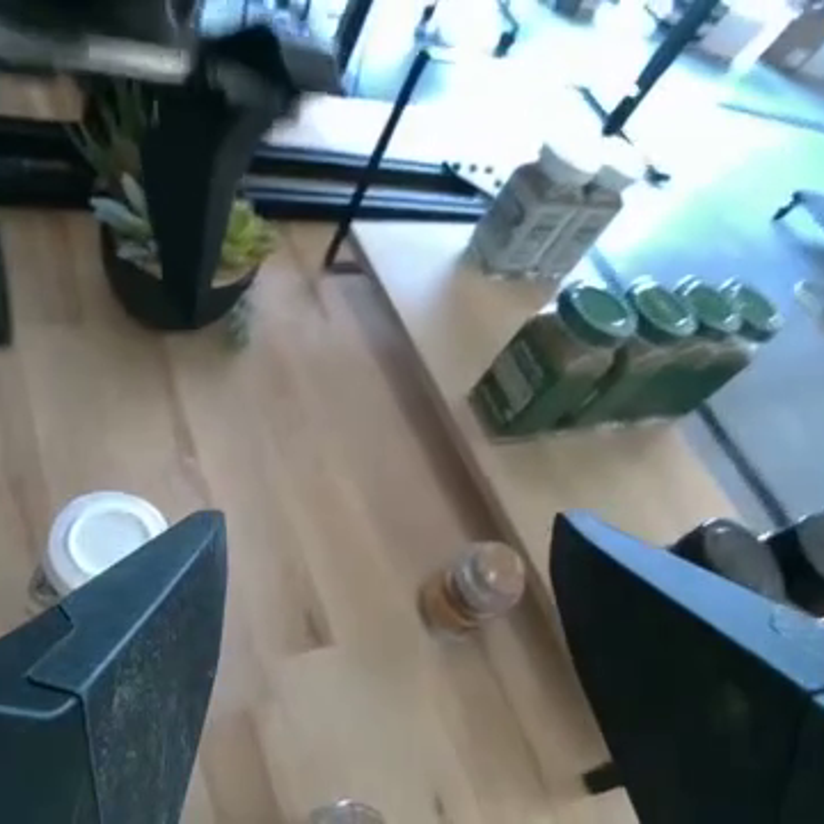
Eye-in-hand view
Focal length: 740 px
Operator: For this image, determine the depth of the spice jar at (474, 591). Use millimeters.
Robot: Somewhere near 389 mm.
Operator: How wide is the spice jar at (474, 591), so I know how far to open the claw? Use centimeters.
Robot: About 3.4 cm across.
